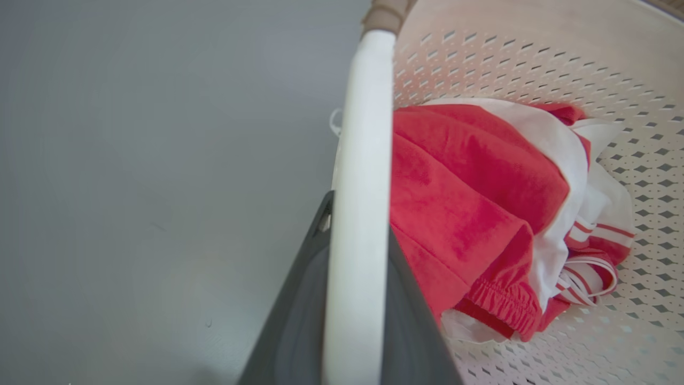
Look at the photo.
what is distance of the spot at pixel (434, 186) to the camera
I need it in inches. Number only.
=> 5.6
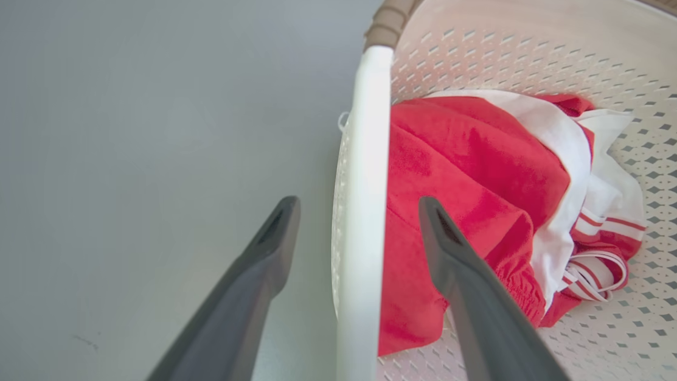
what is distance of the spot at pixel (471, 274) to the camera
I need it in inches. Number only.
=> 2.8
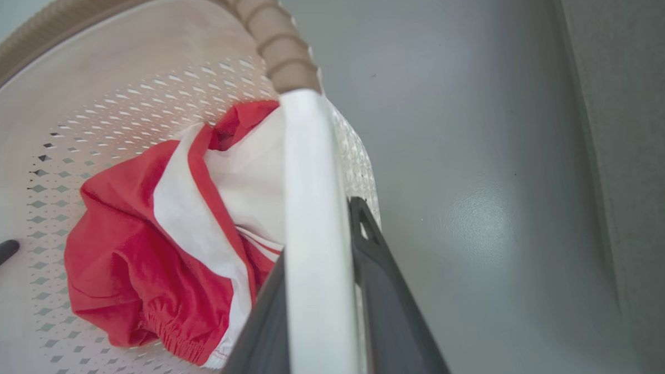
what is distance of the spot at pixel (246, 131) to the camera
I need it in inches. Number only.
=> 6.3
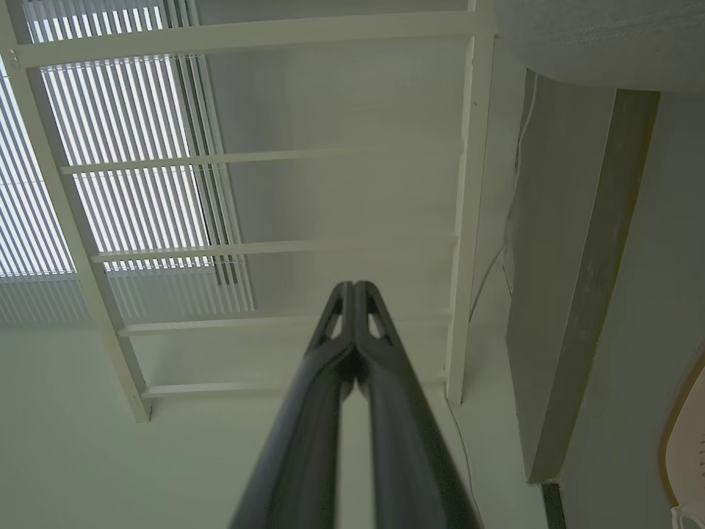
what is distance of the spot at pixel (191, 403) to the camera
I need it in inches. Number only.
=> 38.3
